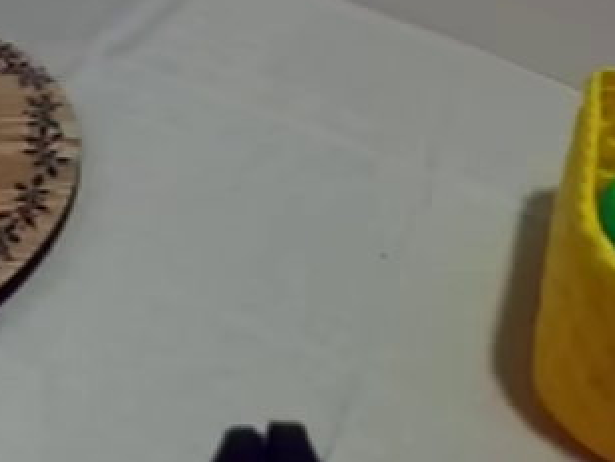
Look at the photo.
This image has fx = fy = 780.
[INFO] lens-to-spot at 580,369 distance: 31 centimetres.
[INFO] the spot at 26,421 depth from viewpoint: 28 centimetres.
[INFO] camera range to the spot at 536,204: 47 centimetres.
[INFO] estimated depth of the spot at 64,230: 36 centimetres.
[INFO] the spot at 424,317 z distance from camera: 38 centimetres.
[INFO] the spot at 164,275 depth: 36 centimetres.
